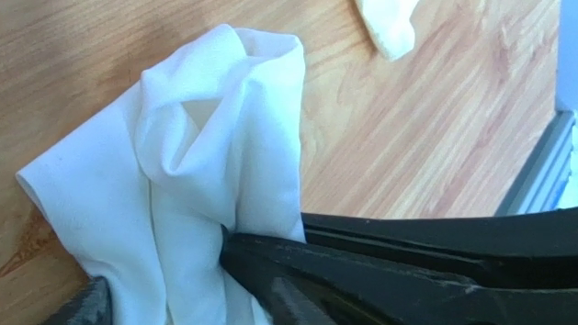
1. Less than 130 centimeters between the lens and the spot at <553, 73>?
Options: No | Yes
Yes
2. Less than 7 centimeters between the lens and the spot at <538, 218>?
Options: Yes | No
No
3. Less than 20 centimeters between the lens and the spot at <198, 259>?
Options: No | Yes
Yes
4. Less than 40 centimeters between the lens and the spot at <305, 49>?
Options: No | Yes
Yes
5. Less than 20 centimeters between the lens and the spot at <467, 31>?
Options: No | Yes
No
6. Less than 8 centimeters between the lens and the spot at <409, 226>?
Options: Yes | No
No
